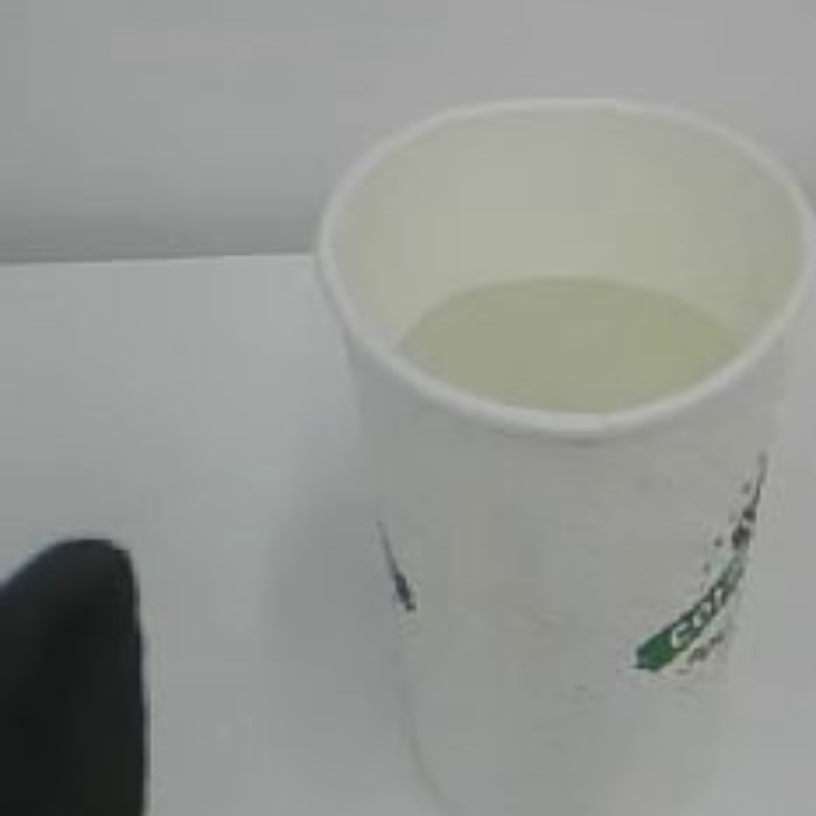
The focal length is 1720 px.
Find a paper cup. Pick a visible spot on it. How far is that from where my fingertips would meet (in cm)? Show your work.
Where the fingertips would meet: at (593, 666), depth ≈ 12.0 cm
Paper cup: at (565, 548), depth ≈ 25.0 cm
Ahead = object depth − fingertip depth = 25.0 − 12.0 = 13.0 cm
Right of the fingertips ≈ -0.2 cm
Down from the fingertips ≈ 1.7 cm
Straight-line distance = √(ahead² + right² + down²) = √(13.0² + (-0.2)² + 1.7²) = 13.1 cm
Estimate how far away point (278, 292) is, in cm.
46.0
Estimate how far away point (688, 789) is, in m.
0.314
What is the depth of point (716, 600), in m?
0.282
